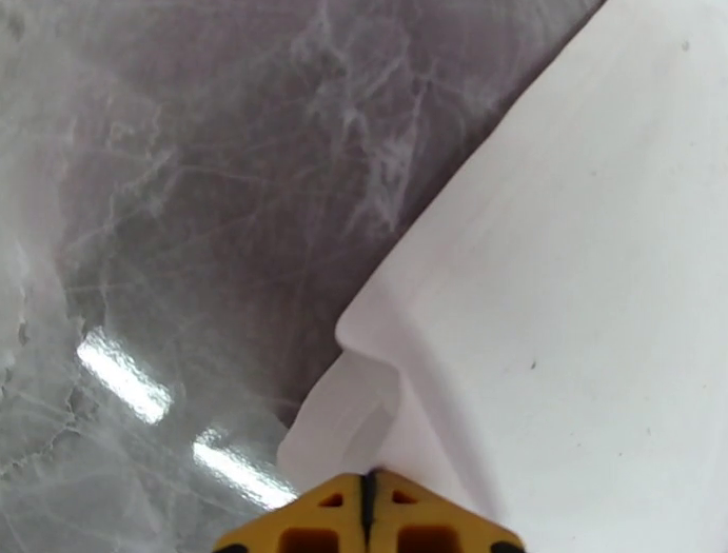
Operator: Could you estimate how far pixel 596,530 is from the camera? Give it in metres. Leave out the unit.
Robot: 0.188
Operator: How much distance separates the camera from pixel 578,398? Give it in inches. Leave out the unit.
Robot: 6.4
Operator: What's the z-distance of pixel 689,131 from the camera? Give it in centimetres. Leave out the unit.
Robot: 16.4
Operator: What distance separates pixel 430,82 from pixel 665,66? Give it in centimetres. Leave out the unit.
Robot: 13.4
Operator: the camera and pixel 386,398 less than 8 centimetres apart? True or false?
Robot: false
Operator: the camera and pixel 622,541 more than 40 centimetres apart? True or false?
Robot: false
